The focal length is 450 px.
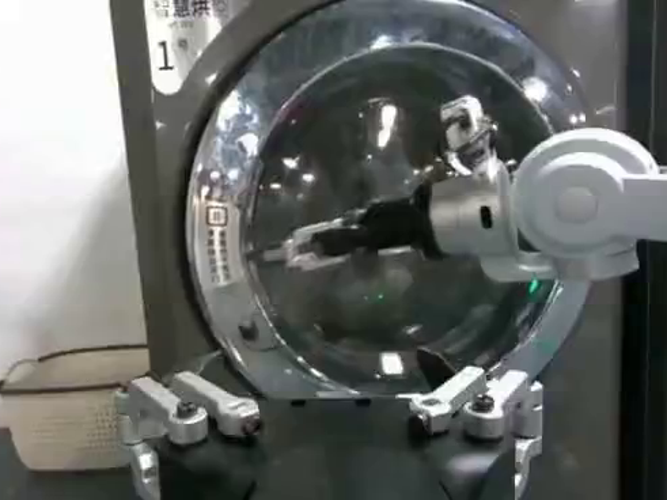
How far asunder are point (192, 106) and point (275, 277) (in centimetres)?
22.8

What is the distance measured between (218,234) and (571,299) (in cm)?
46.4

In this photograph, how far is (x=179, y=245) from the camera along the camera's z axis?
0.540 metres

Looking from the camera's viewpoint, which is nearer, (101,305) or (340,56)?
(340,56)

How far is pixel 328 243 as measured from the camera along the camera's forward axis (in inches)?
16.51

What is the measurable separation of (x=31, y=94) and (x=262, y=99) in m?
1.064

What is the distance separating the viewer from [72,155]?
123.0 cm

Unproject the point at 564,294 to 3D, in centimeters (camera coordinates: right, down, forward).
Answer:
(30.2, 5.8, 60.6)

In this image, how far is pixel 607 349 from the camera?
710 millimetres

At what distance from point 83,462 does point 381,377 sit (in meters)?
0.826

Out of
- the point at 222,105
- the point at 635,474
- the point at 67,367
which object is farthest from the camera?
the point at 67,367

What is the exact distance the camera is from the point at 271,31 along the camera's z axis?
522 millimetres

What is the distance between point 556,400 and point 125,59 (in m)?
0.771

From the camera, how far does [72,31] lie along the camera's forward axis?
1.195 metres

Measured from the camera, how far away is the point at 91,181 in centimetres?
124.3

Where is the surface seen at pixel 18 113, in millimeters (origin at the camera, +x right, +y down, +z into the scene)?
(-886, -384, 1201)

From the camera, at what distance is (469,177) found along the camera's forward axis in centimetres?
36.9

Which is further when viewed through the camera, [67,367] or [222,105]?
[67,367]

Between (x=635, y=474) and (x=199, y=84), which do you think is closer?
(x=199, y=84)

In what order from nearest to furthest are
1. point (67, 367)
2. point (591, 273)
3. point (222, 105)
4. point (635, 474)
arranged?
point (591, 273)
point (222, 105)
point (635, 474)
point (67, 367)

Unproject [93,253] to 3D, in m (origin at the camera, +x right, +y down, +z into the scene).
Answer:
(-0.703, 0.010, 1.263)

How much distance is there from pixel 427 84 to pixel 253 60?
8.51 inches

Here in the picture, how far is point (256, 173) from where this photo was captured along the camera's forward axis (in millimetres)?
516
